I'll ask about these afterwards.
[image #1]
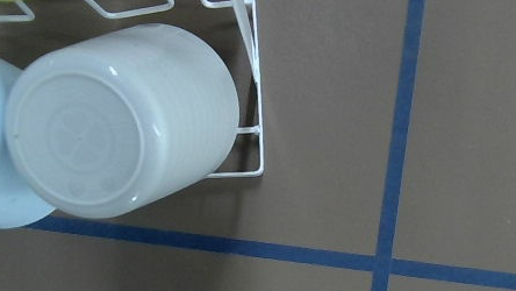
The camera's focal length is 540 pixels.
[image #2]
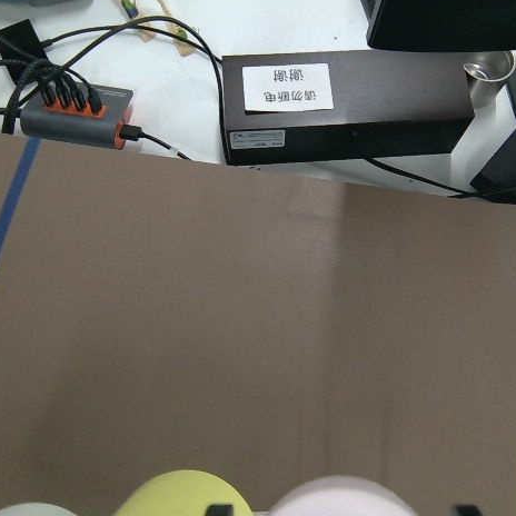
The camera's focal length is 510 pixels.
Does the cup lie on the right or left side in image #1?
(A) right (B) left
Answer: B
